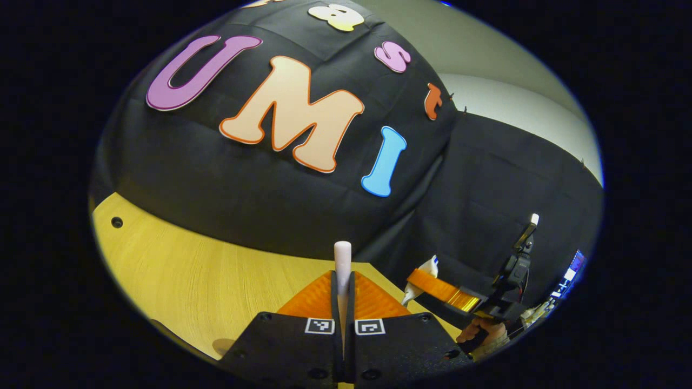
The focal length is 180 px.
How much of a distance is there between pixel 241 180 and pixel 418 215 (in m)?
0.810

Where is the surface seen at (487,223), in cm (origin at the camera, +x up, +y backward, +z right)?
(-13.1, -59.1, 64.9)

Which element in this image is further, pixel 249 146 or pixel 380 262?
pixel 380 262

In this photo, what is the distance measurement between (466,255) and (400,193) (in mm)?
472

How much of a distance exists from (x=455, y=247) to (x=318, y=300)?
810mm

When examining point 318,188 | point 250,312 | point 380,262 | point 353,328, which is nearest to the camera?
point 353,328

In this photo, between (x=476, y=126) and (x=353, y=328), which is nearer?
(x=353, y=328)

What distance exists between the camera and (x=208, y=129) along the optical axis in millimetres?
305

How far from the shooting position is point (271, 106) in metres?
0.361

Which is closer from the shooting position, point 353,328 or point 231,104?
point 353,328

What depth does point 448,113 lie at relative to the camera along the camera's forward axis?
2.559ft

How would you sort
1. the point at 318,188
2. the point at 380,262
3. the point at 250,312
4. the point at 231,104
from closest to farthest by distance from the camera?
the point at 250,312, the point at 231,104, the point at 318,188, the point at 380,262

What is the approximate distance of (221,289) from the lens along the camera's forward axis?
10.50 inches

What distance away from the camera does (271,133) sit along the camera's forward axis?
1.296 ft

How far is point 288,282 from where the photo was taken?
1.456 feet

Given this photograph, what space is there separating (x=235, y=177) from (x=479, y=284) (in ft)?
3.459

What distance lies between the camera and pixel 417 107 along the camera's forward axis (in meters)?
0.634

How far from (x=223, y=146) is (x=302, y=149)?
0.741 feet

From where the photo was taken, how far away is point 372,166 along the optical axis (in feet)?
2.007

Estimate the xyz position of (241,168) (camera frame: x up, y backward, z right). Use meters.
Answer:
(0.091, -0.398, -0.282)

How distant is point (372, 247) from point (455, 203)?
1.572 feet

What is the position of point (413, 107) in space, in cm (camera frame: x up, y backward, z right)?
(45.6, -61.9, 29.5)

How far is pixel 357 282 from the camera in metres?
0.116
